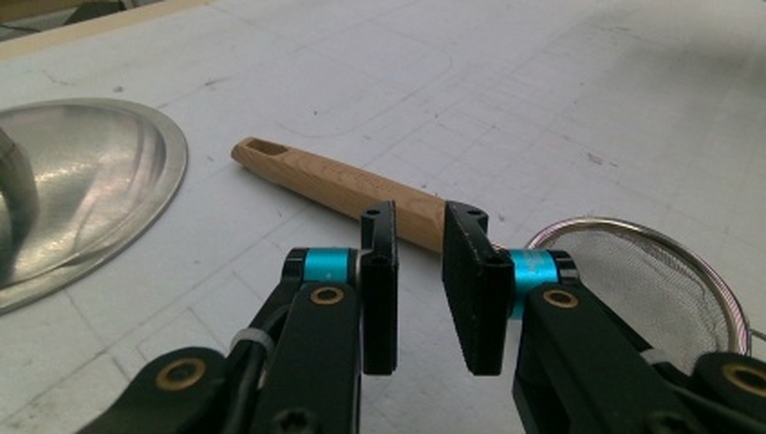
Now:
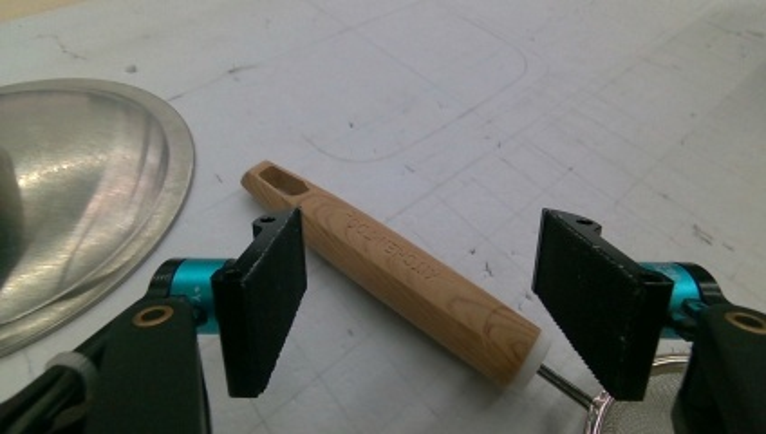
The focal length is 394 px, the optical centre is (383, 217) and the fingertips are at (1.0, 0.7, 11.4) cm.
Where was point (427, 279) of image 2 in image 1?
[389, 191]
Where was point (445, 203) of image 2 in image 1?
[398, 157]
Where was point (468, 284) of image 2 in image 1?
[421, 192]
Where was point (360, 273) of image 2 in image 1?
[336, 198]
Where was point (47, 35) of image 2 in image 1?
[35, 70]
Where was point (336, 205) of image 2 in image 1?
[313, 157]
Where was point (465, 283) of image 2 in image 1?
[418, 192]
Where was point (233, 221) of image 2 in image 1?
[228, 185]
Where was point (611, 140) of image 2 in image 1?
[522, 105]
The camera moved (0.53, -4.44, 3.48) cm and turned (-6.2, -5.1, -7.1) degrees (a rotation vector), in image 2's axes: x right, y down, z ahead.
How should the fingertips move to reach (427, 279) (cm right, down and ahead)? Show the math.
Match in image 1: (389, 191)
Lens distortion: small
Corrected for the turn = (389, 191) rotated by (6.2, 5.1, 7.1) degrees = (430, 151)
Shift in y = 151 − 279 = -128 px
Pixels from centre = 151 − 217 = -66 px
Depth = (focal length × move down − pixels from centre × move ahead) / shift = (394 × (-4.44) − (-66) × 3.48) / (-128) = (-1749.36 − (-229.68)) / (-128) = -1519.68 / (-128) = 11.9 cm
Right of the camera = (x − centre x) × depth / focal length = (427 − 383) × 11.9 / 394 = 1.3 cm
Down from the camera = (y − centre y) × depth / focal length = (279 − 217) × 11.9 / 394 = 1.9 cm
Offset = (right, down, depth) − fingertips = (1.3, 1.9, 11.9) − (1.0, 0.7, 11.4) = (0.3, 1.2, 0.5) cm
Between the fingers? maybe
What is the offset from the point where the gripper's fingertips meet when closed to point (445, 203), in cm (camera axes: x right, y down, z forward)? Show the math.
Match in image 1: (398, 157)
Lens distortion: small
Corrected for the turn = (398, 157) rotated by (6.2, 5.1, 7.1) degrees = (444, 116)
Shift in y = 116 − 203 = -87 px
Pixels from centre = 116 − 217 = -101 px
Depth = (focal length × move down − pixels from centre × move ahead) / shift = (394 × (-4.44) − (-101) × 3.48) / (-87) = (-1749.36 − (-351.48)) / (-87) = -1397.88 / (-87) = 16.1 cm
Right of the camera = (x − centre x) × depth / focal length = (445 − 383) × 16.1 / 394 = 2.5 cm
Down from the camera = (y − centre y) × depth / focal length = (203 − 217) × 16.1 / 394 = -0.6 cm
Offset = (right, down, depth) − fingertips = (2.5, -0.6, 16.1) − (1.0, 0.7, 11.4) = (1.5, -1.3, 4.7) cm
Between the fingers? no
